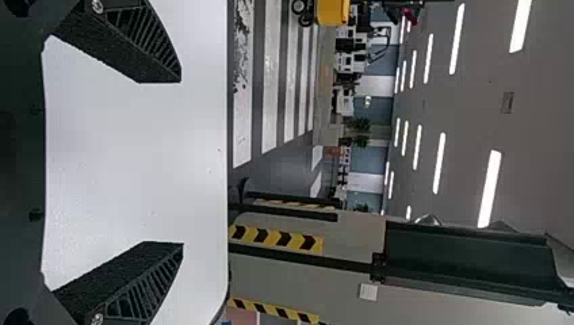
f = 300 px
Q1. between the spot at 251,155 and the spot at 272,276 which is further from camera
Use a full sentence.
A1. Given the spot at 251,155 and the spot at 272,276, the farther one from the lens is the spot at 251,155.

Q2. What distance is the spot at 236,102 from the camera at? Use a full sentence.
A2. From the viewpoint of this photo, the spot at 236,102 is 2.38 metres away.

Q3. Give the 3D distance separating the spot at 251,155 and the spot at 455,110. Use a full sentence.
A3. The estimated distance from the spot at 455,110 to the spot at 251,155 is 4.23 metres.

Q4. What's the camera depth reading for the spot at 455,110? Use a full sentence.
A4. From where the picture was taken, the spot at 455,110 is about 5.27 metres away.

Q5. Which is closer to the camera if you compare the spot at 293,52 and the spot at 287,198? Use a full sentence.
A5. Between the spot at 293,52 and the spot at 287,198, the one that comes first in depth is the spot at 287,198.

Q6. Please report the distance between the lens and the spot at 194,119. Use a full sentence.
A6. The depth of the spot at 194,119 is 0.43 metres.

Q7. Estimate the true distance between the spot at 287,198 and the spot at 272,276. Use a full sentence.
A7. The distance of the spot at 287,198 from the spot at 272,276 is about 0.67 metres.

